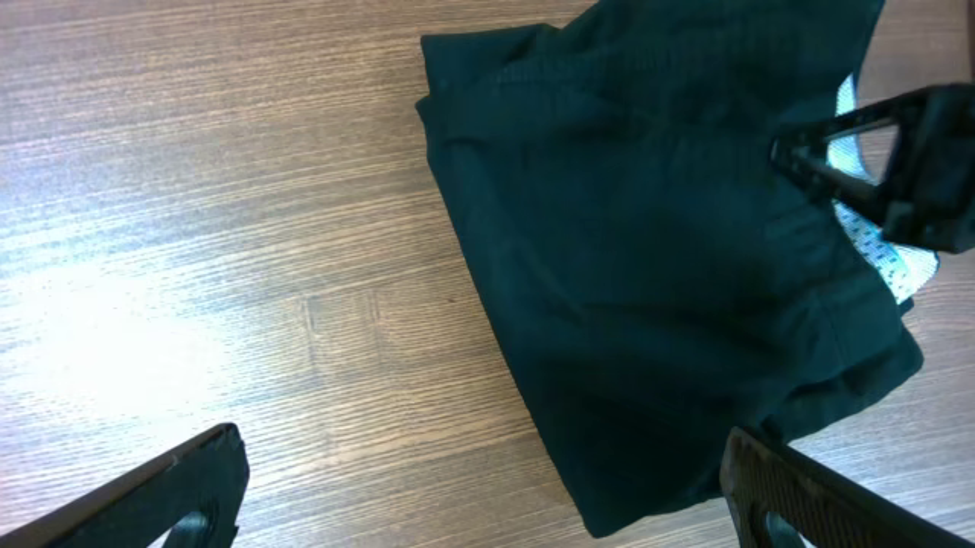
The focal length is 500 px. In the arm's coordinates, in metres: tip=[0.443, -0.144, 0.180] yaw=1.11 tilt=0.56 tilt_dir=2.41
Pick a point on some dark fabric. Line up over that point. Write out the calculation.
Dark fabric: at (692, 306)
Spot straight below the gripper: (431, 360)
Gap right in the picture ≈ 0.158 m
Gap up in the picture ≈ 0.032 m
Picture right, in the arm's axes = (cos(yaw), sin(yaw)) = (cos(1.11), sin(1.11)) = (0.445, 0.896)
Picture up, in the arm's axes = (-sin(yaw), cos(yaw)) = (-0.896, 0.445)
Move = gap right * picture right + gap up * picture up = 0.158 * (0.445, 0.896) + 0.032 * (-0.896, 0.445) = (0.042, 0.156) m
Target = tip + move = (0.443, -0.144) + (0.042, 0.156) = (0.485, 0.012) m
Distance to move = sqrt(0.042^2 + 0.156^2) = 0.162 m
Lined up already (within 0.02 m)? 0.162 >= 0.02, so no
